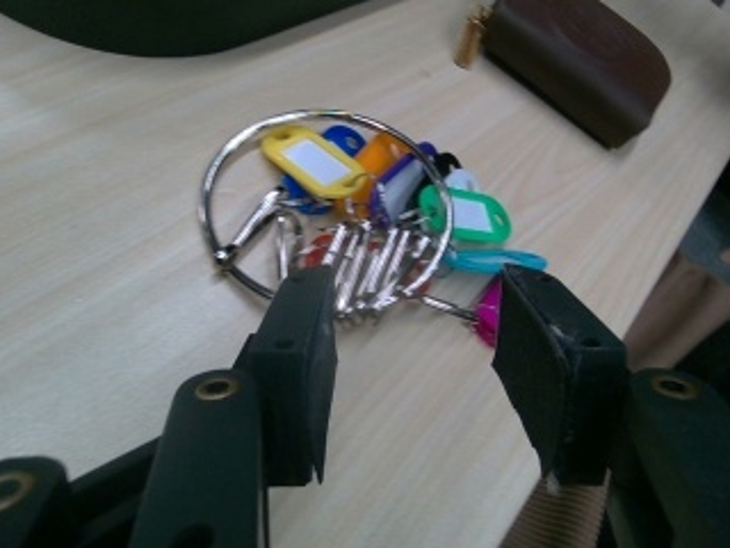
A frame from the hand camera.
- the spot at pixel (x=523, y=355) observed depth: 8.8 centimeters
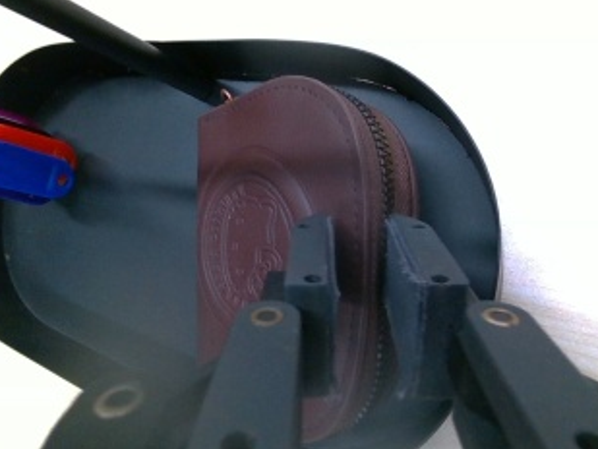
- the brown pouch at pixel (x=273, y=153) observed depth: 13.9 centimeters
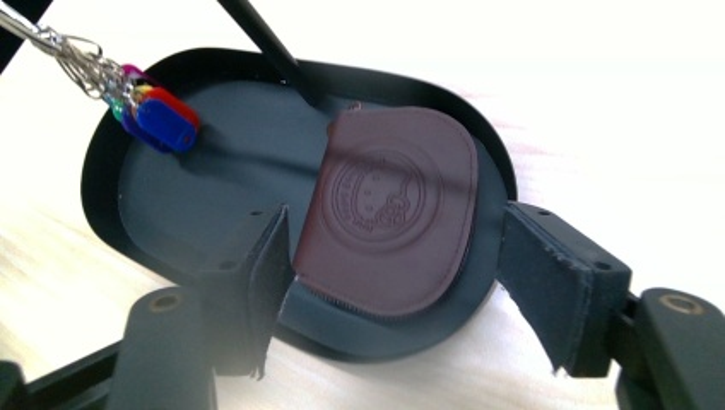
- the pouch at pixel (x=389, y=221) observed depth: 18.4 centimeters
